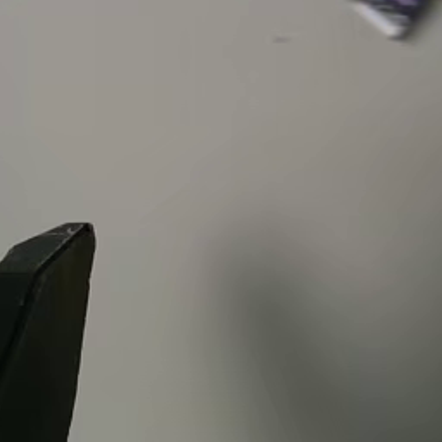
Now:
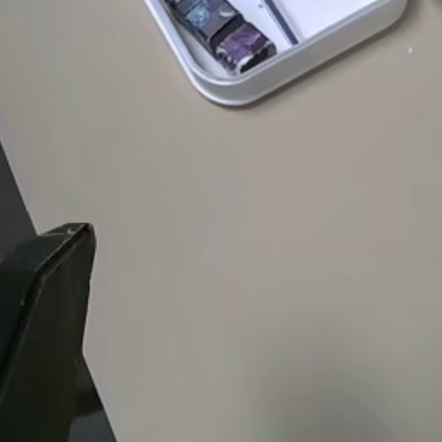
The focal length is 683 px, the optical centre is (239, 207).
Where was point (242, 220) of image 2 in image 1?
[57, 123]
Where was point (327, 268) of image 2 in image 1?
[166, 153]
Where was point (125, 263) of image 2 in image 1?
out of view
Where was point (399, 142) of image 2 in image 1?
out of view
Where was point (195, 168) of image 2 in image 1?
out of view
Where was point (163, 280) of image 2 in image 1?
out of view
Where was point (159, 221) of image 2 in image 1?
out of view
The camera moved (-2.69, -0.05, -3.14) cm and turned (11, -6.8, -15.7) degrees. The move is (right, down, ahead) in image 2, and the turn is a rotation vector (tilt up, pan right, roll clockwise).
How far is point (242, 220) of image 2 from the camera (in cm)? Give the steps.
Same point in image 1: (57, 123)
Lens distortion: small
Without the rotation = (57, 123) rotated by (-11, 6.8, 15.7) degrees = (153, 220)
Parallax in x = 153 - 242 = -89 px
Pixels from centre = 153 - 239 = -86 px
Depth = (focal length × move right - pixels from centre × move ahead) / parallax = (683 × (-2.69) - (-86) × (-3.14)) / (-89) = (-1837.27 - 270.04) / (-89) = -2107.31 / (-89) = 23.7 cm
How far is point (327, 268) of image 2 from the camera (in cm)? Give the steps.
Same point in image 1: (166, 153)
Lens distortion: small
Without the rotation = (166, 153) rotated by (-11, 6.8, 15.7) degrees = (246, 276)
Parallax in x = 246 - 327 = -81 px
Pixels from centre = 246 - 239 = 7 px
Depth = (focal length × move right - pixels from centre × move ahead) / parallax = (683 × (-2.69) - 7 × (-3.14)) / (-81) = (-1837.27 - (-21.98)) / (-81) = -1815.29 / (-81) = 22.4 cm
